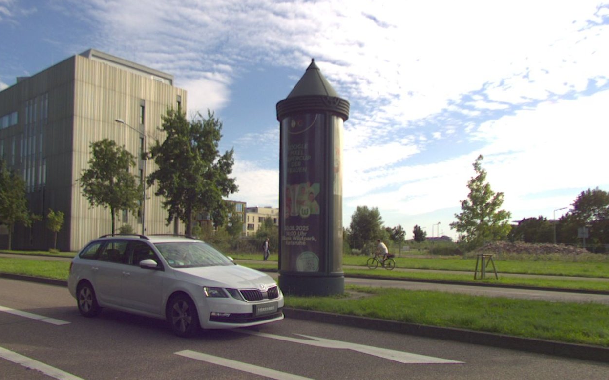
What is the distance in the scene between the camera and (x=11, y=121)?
6802cm

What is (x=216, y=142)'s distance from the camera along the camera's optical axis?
3426 cm

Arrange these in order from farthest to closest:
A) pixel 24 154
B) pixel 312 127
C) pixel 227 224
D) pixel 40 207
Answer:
pixel 24 154, pixel 40 207, pixel 227 224, pixel 312 127

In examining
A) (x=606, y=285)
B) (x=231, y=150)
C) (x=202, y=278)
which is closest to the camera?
(x=202, y=278)

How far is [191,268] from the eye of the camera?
24.6 feet

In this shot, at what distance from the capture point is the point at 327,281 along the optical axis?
10.6 metres

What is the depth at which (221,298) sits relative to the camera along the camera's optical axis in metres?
6.88

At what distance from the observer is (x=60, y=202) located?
188 feet

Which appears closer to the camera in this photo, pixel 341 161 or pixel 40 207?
pixel 341 161

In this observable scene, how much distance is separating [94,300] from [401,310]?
524 cm

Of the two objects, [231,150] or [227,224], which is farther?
[231,150]

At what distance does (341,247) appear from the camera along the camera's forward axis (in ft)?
36.2

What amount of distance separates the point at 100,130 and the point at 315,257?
186 ft

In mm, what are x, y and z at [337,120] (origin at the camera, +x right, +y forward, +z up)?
(711, 11249, 1514)

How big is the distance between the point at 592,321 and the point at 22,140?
72.7 meters

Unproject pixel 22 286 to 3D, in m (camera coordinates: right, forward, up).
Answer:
(-8.56, 13.82, -2.81)

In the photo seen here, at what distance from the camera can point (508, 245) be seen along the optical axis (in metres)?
67.4

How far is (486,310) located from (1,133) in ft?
258

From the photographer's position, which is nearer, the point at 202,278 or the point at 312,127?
the point at 202,278

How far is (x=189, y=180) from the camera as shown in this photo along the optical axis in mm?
33428

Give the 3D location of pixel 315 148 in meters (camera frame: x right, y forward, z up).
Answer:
(0.23, 10.89, 0.89)

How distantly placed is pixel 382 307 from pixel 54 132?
203 ft

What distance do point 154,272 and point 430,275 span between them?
65.7 feet
